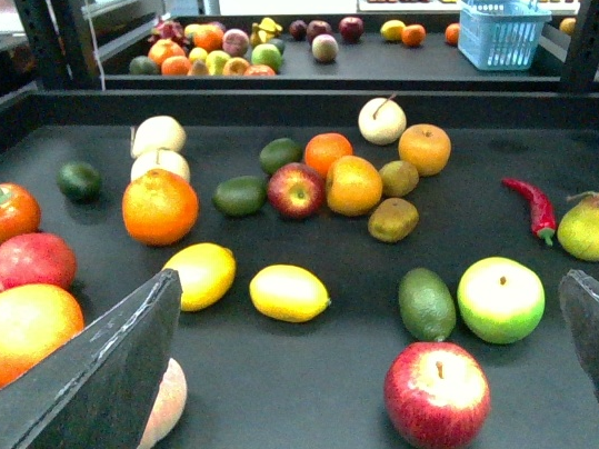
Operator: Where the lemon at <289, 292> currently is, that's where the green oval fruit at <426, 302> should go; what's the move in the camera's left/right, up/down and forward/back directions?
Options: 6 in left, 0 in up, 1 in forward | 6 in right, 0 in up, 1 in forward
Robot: 6 in left, 0 in up, 1 in forward
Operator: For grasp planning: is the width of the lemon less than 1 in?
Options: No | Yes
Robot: No
